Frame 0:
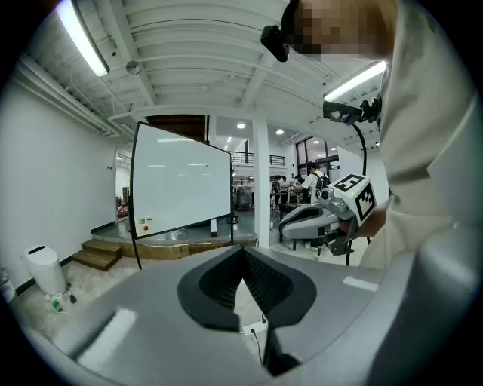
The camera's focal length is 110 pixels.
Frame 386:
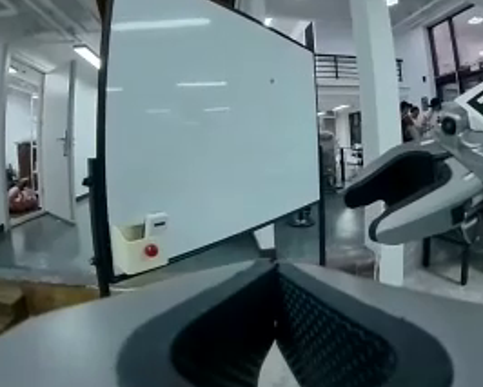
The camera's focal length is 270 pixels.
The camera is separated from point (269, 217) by 1196 millimetres.
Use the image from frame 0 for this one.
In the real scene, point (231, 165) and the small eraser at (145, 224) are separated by 1294 millimetres, point to point.
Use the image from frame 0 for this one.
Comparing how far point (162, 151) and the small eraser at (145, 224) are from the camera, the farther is point (162, 151).
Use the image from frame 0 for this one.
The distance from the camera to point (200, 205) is 1175 millimetres.
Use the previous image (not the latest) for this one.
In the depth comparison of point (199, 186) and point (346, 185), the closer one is point (346, 185).
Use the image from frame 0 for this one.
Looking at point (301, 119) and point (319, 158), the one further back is point (319, 158).
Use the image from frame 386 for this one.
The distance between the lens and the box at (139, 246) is 658 millimetres.
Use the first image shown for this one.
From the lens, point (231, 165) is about 1650 millimetres away.
